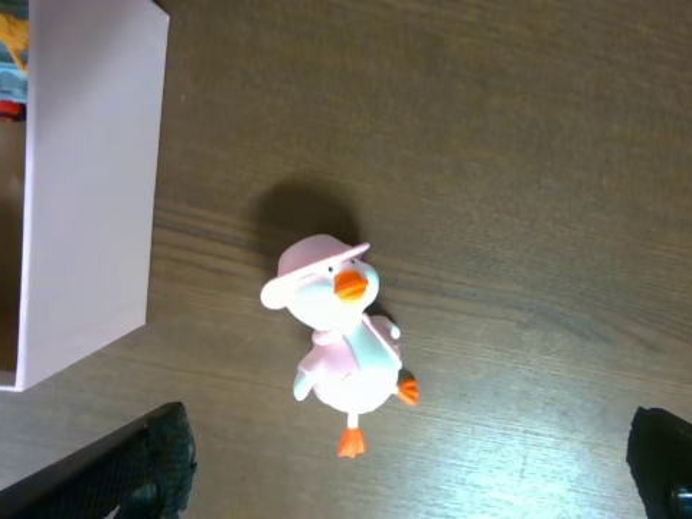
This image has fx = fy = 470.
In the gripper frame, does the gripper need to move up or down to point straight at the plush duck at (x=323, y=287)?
For pointing at the plush duck at (x=323, y=287), the required vertical shift in the gripper frame is down.
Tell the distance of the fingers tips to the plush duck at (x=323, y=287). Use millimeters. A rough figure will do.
From the end effector fingertips to the plush duck at (x=323, y=287) it is 160 mm.
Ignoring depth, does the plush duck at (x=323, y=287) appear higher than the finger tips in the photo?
Yes.
